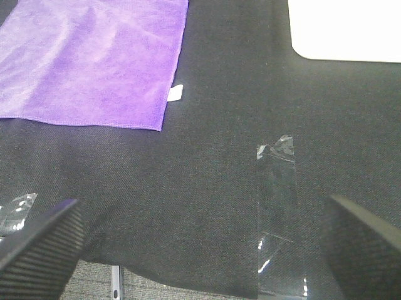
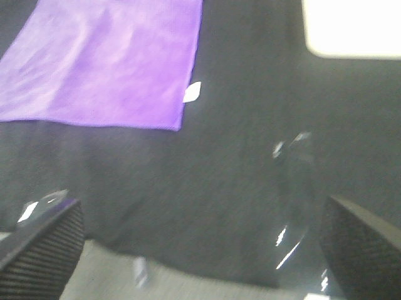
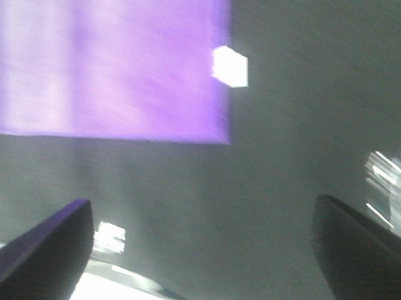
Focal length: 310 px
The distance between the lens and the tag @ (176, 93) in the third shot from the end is 43.6 cm.
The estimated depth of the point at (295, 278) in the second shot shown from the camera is 30.9 cm.
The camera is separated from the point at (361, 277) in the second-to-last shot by 9.6 cm.
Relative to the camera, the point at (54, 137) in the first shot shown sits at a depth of 40.1 cm.
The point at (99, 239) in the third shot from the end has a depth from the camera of 32.5 cm.
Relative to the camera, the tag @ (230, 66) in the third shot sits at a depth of 27.9 cm.
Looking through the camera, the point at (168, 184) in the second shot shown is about 37.2 cm away.
